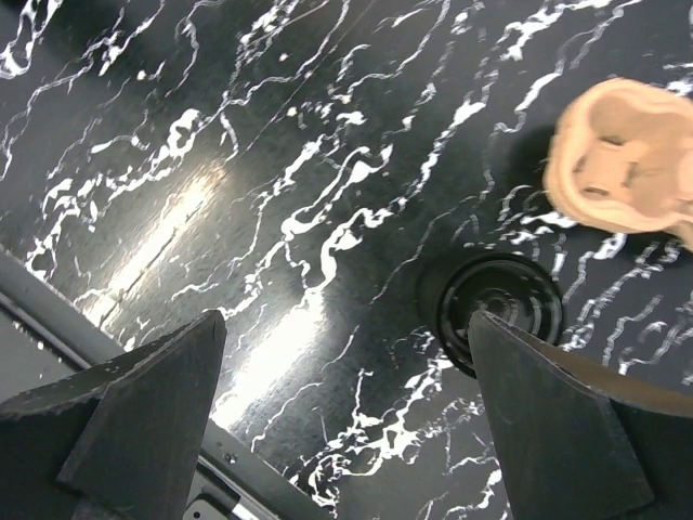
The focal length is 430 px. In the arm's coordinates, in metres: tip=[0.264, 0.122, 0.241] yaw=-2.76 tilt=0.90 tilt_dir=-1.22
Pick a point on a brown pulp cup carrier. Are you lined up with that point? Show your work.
Brown pulp cup carrier: at (619, 170)
Where the gripper would land if lowered straight down: (341, 293)
Gap right in the image ~ 0.236 m
Gap up in the image ~ 0.102 m
Image right, in the arm's axes = (cos(yaw), sin(yaw)) = (cos(-2.76), sin(-2.76)) = (-0.928, -0.372)
Image up, in the arm's axes = (-sin(yaw), cos(yaw)) = (0.372, -0.928)
Move = gap right * image right + gap up * image up = 0.236 * (-0.928, -0.372) + 0.102 * (0.372, -0.928) = (-0.181, -0.182) m
Target = tip + move = (0.264, 0.122) + (-0.181, -0.182) = (0.083, -0.060) m
Distance to move = sqrt((-0.181)**2 + (-0.182)**2) = 0.257 m
Lined up (within 0.02 m)? 0.257 >= 0.02, so no
